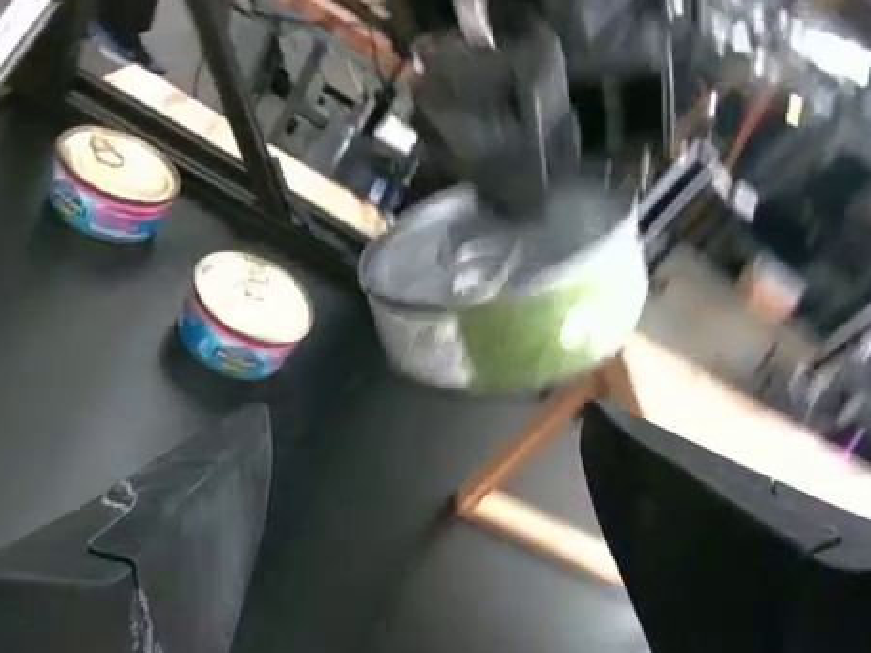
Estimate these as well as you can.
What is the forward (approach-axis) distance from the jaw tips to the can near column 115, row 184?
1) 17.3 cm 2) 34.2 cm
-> 2
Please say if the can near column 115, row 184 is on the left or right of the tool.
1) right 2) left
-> 2
